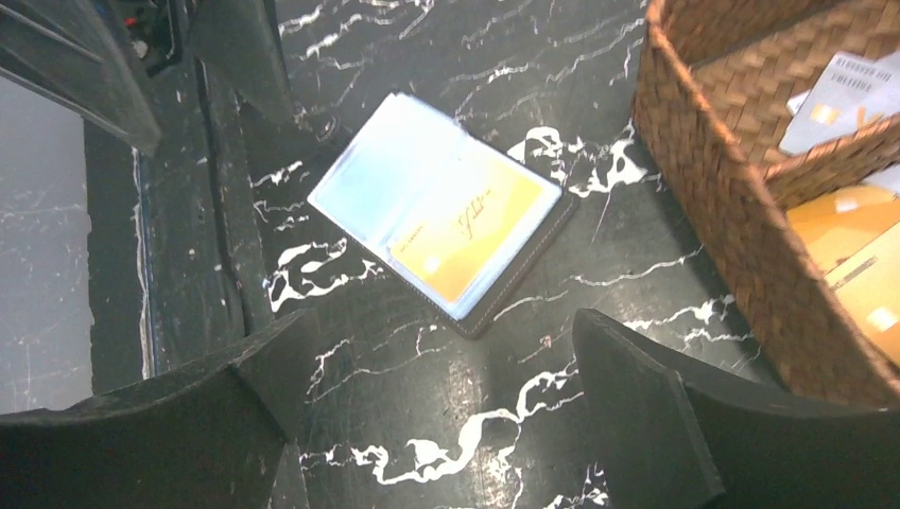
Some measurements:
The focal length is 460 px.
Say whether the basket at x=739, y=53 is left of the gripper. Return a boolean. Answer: False
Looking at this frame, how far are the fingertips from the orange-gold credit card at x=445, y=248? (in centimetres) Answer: 12.6 cm
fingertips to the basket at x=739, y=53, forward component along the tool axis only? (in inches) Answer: 6.8 in
